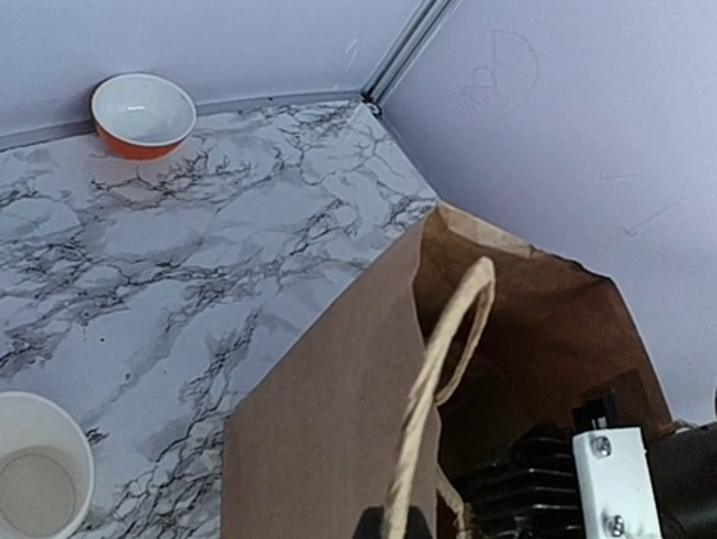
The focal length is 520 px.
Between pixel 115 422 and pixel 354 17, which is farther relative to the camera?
pixel 354 17

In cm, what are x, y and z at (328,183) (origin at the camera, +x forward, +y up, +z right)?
(66.2, 11.1, -3.9)

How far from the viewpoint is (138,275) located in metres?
0.464

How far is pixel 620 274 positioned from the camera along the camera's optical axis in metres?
0.661

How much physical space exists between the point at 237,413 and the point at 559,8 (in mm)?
639

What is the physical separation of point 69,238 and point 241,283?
0.594 feet

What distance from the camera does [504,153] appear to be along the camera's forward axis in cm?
74.0

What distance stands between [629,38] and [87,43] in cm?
64.8

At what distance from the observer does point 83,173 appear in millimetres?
491

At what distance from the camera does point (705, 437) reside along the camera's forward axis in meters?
0.172

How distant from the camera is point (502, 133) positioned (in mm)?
731

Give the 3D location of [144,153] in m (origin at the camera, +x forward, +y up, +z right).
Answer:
(0.504, 0.121, -0.227)

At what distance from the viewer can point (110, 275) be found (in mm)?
450

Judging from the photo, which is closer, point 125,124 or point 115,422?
point 115,422

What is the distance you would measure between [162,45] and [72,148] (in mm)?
155

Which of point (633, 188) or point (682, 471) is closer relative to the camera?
point (682, 471)

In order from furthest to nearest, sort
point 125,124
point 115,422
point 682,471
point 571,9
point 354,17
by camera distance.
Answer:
point 354,17
point 571,9
point 125,124
point 115,422
point 682,471

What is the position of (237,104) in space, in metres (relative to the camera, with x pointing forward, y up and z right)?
(0.664, 0.222, -0.166)

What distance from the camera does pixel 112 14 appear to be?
44.7cm

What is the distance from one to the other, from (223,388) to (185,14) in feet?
1.316

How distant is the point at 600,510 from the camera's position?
12.3cm

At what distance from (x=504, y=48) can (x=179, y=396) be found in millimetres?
627

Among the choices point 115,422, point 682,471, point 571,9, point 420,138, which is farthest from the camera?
point 420,138
